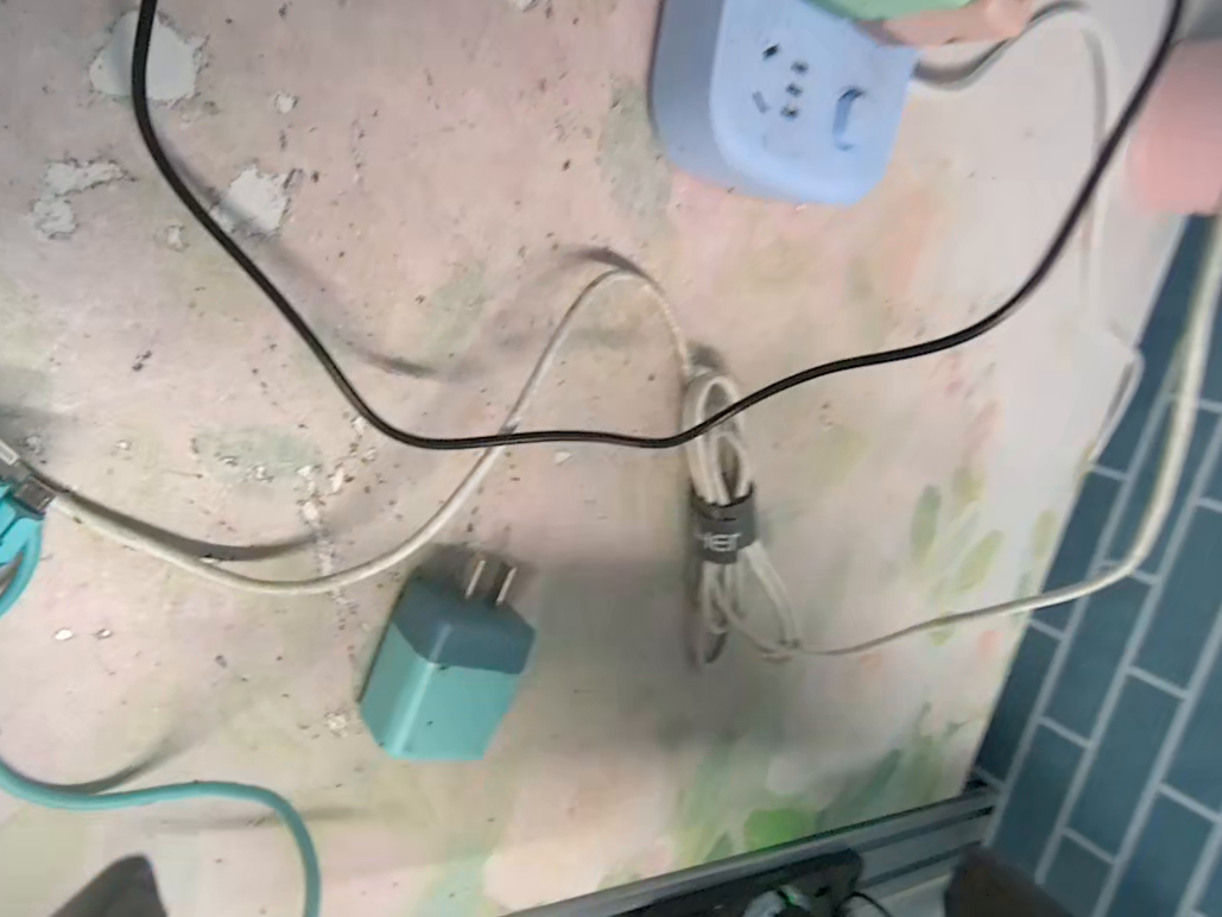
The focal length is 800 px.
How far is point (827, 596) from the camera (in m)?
0.400
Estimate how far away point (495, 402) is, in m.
0.254
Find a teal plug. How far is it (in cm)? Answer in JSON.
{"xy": [455, 645], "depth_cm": 24.0}
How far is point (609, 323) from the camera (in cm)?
27.1
